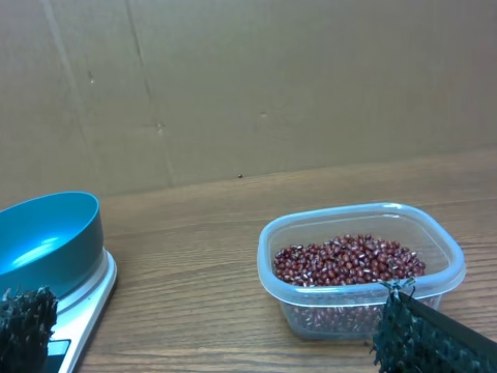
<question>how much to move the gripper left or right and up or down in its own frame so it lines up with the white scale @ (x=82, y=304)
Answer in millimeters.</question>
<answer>left by 149 millimeters, then down by 193 millimeters</answer>
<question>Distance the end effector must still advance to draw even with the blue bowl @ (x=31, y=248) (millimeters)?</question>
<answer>approx. 286 millimeters</answer>
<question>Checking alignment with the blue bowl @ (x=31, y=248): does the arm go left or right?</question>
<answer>left</answer>
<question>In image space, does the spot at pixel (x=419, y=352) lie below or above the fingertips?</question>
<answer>below</answer>
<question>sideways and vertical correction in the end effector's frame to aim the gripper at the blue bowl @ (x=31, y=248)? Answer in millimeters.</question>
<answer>left by 247 millimeters, then down by 183 millimeters</answer>
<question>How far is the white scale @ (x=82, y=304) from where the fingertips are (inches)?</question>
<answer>approx. 12.4 inches</answer>
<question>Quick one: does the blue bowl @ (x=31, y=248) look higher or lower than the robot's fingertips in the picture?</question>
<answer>higher</answer>
